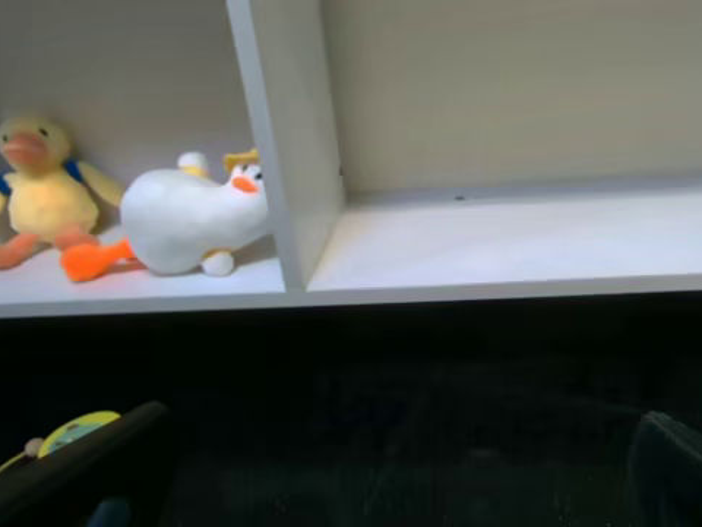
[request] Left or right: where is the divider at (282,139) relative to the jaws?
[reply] left
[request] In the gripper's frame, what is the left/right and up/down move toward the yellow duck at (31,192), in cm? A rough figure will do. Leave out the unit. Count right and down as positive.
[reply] [-32, 6]
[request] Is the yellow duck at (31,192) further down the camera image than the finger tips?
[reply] no
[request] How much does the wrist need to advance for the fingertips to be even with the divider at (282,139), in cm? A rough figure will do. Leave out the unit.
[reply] 22
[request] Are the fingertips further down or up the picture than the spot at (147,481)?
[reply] up
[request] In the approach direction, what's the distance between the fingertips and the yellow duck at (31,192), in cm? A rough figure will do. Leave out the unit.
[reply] 31
